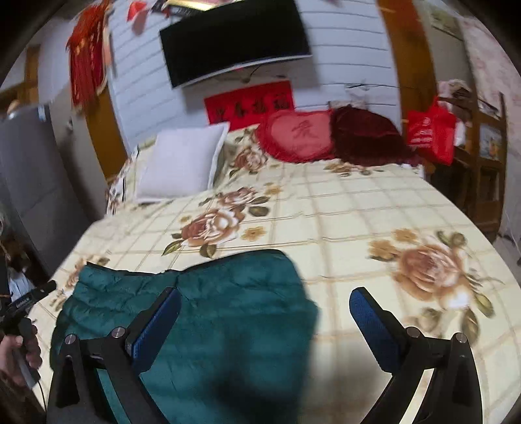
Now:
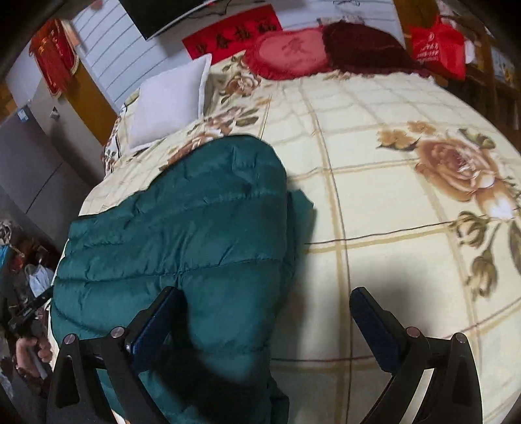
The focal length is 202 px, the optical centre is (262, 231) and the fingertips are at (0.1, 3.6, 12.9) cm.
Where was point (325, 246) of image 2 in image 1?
[326, 337]
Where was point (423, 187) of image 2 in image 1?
[396, 293]
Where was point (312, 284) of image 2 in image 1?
[316, 362]
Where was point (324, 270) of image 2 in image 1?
[324, 353]
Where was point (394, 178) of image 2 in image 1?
[376, 286]
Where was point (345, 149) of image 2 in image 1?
[343, 259]
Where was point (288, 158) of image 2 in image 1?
[298, 261]
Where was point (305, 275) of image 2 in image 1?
[310, 355]
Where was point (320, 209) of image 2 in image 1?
[323, 310]
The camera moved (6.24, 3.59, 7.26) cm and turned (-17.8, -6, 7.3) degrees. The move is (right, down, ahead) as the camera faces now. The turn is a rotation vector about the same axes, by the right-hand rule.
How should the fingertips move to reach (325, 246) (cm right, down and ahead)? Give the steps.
In image 1: (326, 337)
Lens distortion: too large to triangulate
Estimated depth ≈ 16.9 cm
Right of the camera ≈ 5.5 cm
Down from the camera ≈ 1.3 cm
Offset = (right, down, depth) − fingertips = (5.5, 1.3, 16.9) − (0.1, 3.6, 12.9) = (5.4, -2.3, 4.0) cm
Would closing now pinch that exact spot? no
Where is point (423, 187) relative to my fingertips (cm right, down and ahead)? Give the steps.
In image 1: (396, 293)
Lens distortion: too large to triangulate
Estimated depth ≈ 15.9 cm
Right of the camera ≈ 17.0 cm
Down from the camera ≈ -4.7 cm
Offset = (right, down, depth) − fingertips = (17.0, -4.7, 15.9) − (0.1, 3.6, 12.9) = (16.9, -8.3, 3.0) cm
Would closing now pinch that exact spot? no
